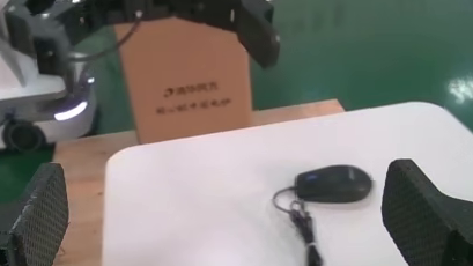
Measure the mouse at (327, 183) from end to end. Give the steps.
Real size ~ 10.1 cm
Edge pixels: (295, 183), (372, 183)
Size in pixels = 372 - 295 = 77 px
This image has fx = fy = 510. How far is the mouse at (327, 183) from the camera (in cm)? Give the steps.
Depth = focal length * real size / size in pixels = 510 * 10.1 / 77 = 66.9 cm
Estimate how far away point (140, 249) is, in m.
0.612
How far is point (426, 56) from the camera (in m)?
2.319
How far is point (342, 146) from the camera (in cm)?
77.9
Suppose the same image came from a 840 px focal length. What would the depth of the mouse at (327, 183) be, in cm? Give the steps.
Depth = focal length * real size / size in pixels = 840 * 10.1 / 77 = 110.2 cm
